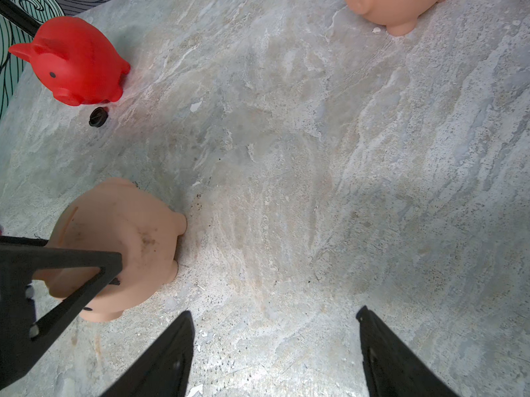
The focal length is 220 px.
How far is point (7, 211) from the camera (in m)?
0.40
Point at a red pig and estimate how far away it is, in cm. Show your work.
Pixel: (78, 65)
Edge pixels: (48, 88), (103, 34)
Size in pixels = √((103 − 48)² + (88 − 34)²) = 77 px
Physical size ≈ 11.1 cm
Depth = focal length × physical size ÷ size in pixels = 220 × 11.1 ÷ 77 = 31.7 cm
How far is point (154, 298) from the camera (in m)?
0.26
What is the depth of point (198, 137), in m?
0.30
